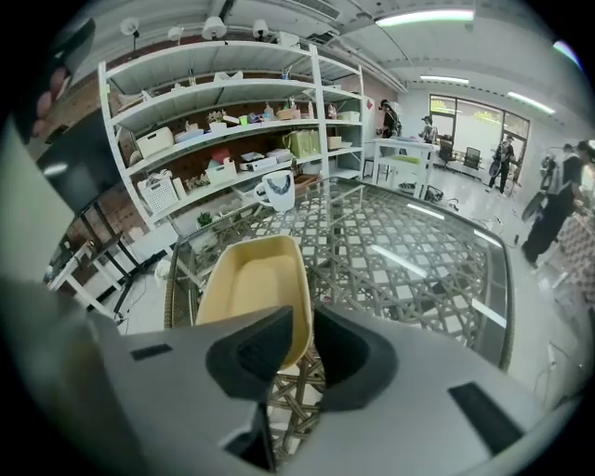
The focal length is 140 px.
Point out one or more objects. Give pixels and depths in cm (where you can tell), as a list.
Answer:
- mug (276,191): 31.9 cm
- container (249,284)

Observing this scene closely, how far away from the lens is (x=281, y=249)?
0.601 ft

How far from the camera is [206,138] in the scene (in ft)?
2.77

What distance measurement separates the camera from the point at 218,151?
43.62 inches

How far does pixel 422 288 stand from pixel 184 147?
143.6 centimetres

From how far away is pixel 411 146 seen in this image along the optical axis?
3.157ft

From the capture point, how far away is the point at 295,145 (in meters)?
1.39

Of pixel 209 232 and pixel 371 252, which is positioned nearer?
pixel 371 252

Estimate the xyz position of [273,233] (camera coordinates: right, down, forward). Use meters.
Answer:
(-0.065, -0.006, 0.317)

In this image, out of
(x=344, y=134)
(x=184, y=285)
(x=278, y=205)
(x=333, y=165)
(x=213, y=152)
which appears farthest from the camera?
(x=333, y=165)

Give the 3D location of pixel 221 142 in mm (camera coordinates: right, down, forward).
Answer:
(-958, -1122, 1355)

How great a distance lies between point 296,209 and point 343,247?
19.4 centimetres

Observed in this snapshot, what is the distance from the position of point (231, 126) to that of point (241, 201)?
2.549 feet

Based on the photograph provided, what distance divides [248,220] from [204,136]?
1058mm

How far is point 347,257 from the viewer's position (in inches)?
9.19

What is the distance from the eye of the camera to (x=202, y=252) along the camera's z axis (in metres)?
0.30

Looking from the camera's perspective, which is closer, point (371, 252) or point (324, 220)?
point (371, 252)

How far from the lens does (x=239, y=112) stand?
1299mm
